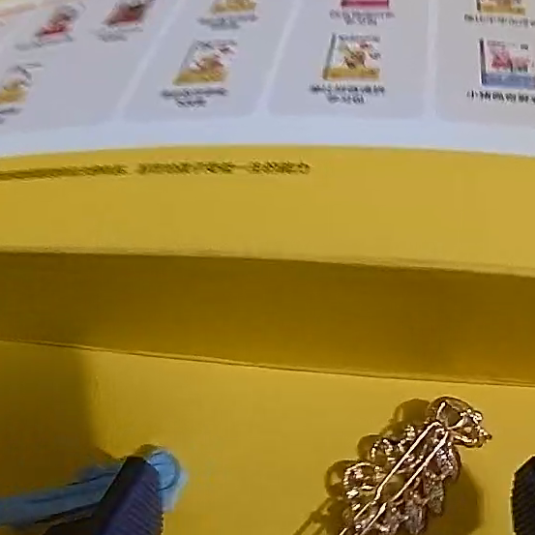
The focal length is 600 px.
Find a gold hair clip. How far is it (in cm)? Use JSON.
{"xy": [395, 489], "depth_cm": 13.1}
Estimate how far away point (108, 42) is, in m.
0.148
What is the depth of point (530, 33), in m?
0.130
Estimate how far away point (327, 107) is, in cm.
12.3
